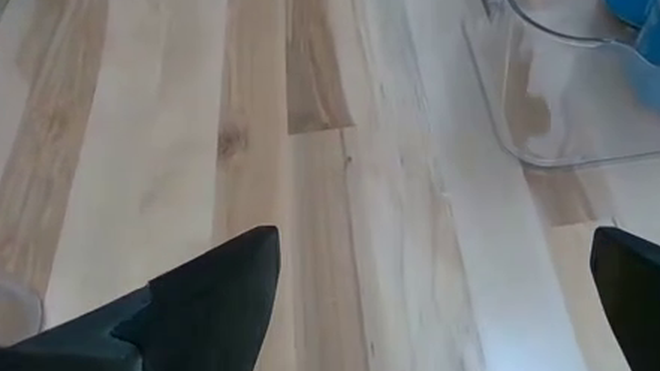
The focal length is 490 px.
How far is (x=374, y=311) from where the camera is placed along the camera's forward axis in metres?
0.238

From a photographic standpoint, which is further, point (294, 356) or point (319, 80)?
point (319, 80)

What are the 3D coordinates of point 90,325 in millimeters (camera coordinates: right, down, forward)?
(-30, 18, 66)

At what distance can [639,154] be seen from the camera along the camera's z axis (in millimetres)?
253

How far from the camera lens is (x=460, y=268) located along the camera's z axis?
24.1 centimetres

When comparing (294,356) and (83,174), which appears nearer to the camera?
(294,356)

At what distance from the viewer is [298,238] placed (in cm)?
26.5

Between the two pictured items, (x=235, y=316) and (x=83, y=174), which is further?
(x=83, y=174)

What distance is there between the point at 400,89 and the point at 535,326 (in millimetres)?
162

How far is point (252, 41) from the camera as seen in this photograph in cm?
34.8

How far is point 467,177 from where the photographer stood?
26.5 centimetres

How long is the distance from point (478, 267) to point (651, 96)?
0.420 feet

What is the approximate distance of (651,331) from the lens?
79mm

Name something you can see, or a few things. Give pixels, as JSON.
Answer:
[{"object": "clear bin", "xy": [561, 132]}]

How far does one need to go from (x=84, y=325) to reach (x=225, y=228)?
0.211 metres

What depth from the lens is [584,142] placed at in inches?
10.32

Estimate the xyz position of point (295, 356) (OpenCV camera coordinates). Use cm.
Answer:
(-1.5, 8.1, 23.5)

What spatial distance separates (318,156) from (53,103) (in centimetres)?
19.1
